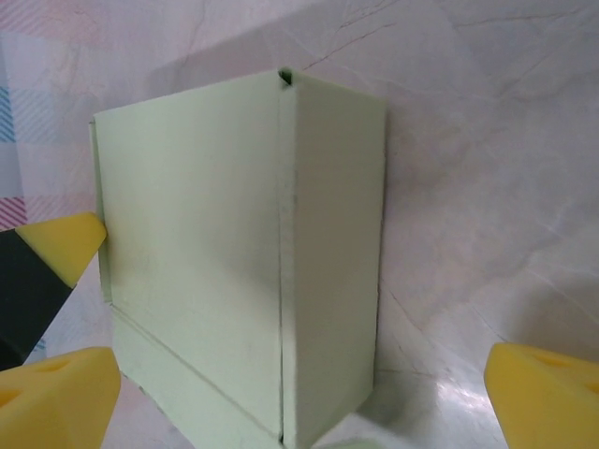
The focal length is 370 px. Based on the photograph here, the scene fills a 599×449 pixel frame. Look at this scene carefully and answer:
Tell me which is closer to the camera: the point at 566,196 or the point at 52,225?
the point at 566,196

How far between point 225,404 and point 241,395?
13mm

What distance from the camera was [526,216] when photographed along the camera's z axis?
0.303 feet

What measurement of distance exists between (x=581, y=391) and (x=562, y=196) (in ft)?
0.145

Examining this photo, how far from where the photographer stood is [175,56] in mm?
200

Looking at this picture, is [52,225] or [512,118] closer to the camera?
[512,118]

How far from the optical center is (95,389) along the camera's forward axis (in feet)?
0.277

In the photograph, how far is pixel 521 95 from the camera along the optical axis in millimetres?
90

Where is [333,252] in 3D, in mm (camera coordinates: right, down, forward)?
(11, 7, 103)

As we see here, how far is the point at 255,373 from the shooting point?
10.9 cm

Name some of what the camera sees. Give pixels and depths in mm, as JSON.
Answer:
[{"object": "box", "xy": [216, 252], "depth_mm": 116}]

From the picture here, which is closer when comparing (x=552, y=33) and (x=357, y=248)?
(x=552, y=33)

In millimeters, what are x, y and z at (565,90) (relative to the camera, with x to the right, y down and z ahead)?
(62, -31, 84)

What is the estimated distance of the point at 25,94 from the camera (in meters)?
0.455

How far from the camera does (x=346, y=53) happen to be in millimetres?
124

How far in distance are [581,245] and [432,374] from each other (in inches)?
2.27

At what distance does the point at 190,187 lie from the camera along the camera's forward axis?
123 millimetres

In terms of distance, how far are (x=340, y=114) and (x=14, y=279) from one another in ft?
0.502
